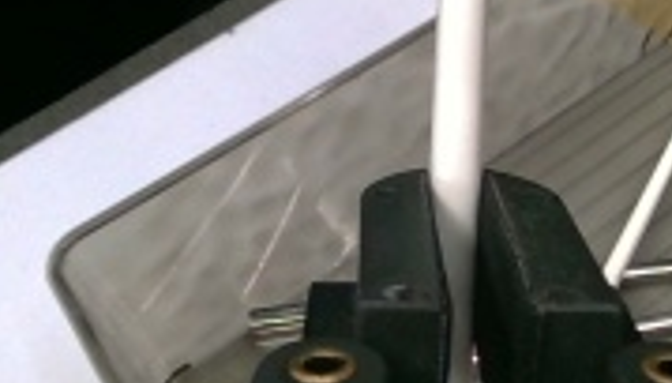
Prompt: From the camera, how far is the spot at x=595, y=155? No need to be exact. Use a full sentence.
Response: In camera coordinates, the spot at x=595, y=155 has a depth of 291 millimeters.

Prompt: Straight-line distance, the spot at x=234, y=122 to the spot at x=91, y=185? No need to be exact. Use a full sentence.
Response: In the real scene, the spot at x=234, y=122 and the spot at x=91, y=185 are separated by 63 millimeters, point to point.

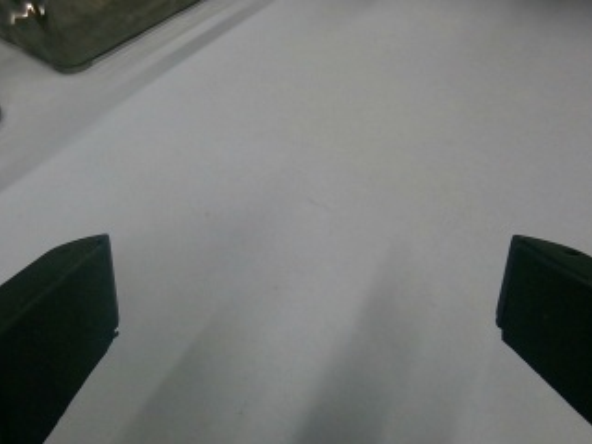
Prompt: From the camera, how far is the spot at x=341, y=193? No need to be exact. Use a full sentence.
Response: In camera coordinates, the spot at x=341, y=193 has a depth of 172 millimeters.

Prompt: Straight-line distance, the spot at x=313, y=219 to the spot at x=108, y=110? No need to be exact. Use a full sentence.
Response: In the real scene, the spot at x=313, y=219 and the spot at x=108, y=110 are separated by 108 millimeters, point to point.

